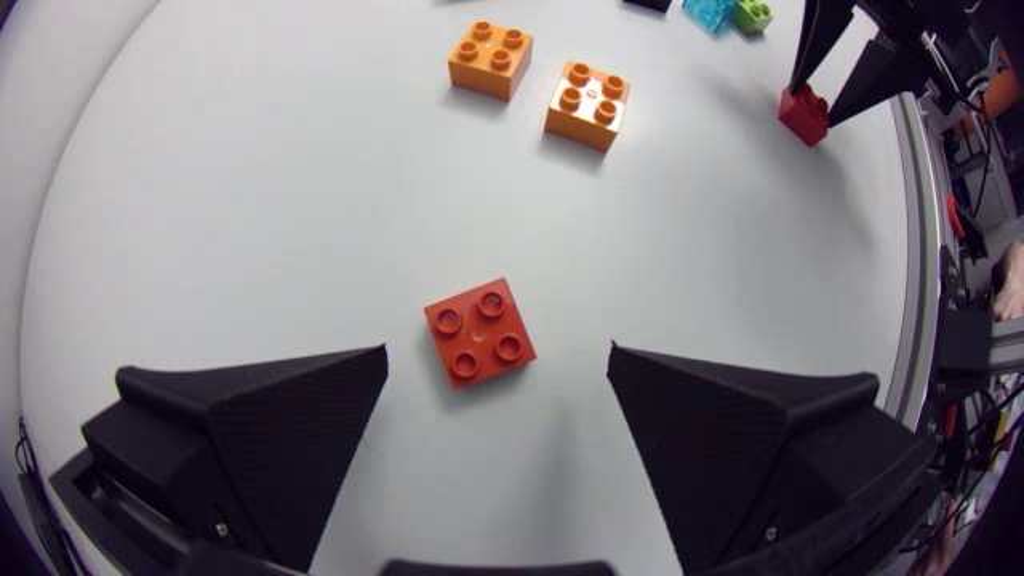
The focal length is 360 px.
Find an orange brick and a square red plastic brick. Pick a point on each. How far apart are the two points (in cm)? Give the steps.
Orange brick: at (488, 58), depth ~ 14.7 cm
Square red plastic brick: at (477, 330), depth ~ 12.4 cm
Offset in the image plane ~ 11.6 cm
Depth offset = 14.7 - 12.4 = 2.3 cm
Distance = sqrt(offset in the image plane**2 + depth offset**2) = sqrt(11.6**2 + 2.3**2) = 11.8 cm
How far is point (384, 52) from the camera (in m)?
0.171
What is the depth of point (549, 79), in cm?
16.6
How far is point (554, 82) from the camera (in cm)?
16.5
